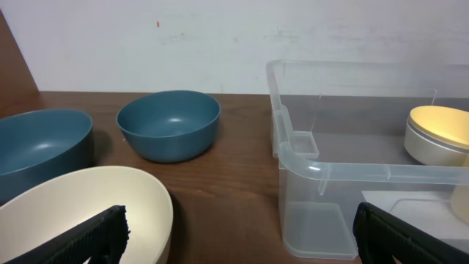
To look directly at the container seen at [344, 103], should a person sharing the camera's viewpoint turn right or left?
right
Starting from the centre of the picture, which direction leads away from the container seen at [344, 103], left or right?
left
